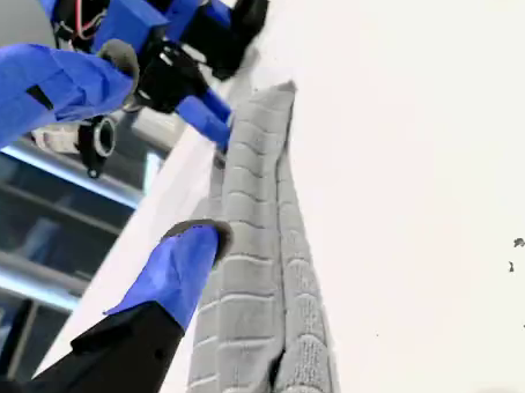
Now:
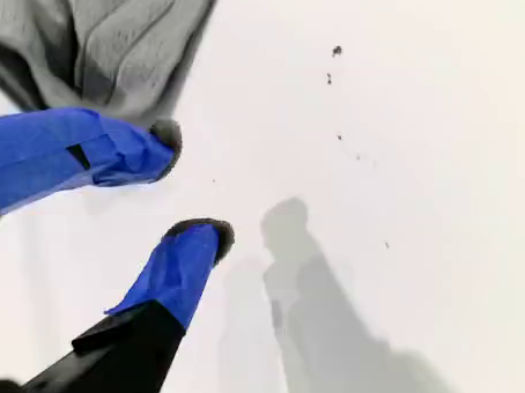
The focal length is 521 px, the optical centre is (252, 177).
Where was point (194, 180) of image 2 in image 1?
[371, 351]
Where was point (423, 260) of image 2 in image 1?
out of view
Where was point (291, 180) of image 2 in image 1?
[481, 373]
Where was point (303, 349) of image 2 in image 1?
out of view
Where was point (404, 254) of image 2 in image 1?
out of view
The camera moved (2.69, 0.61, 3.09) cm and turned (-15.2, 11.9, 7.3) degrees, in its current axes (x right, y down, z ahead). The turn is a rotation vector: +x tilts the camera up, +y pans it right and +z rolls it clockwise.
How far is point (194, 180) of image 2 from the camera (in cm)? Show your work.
In image 1: (371, 351)
Lens distortion: small
Corrected for the turn = (371, 351) rotated by (15.2, -11.9, -7.3) degrees = (269, 196)
Parallax in x = 269 - 194 = 75 px
Pixels from centre = 269 - 252 = 17 px
Depth = (focal length × move right - pixels from centre × move ahead) / parallax = (521 × 2.69 - 17 × 3.09) / 75 = (1401.49 - 52.53) / 75 = 1348.96 / 75 = 18.0 cm
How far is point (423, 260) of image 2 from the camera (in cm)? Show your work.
In image 1: out of view, so can't triangulate
Estimated depth ≈ 11.8 cm
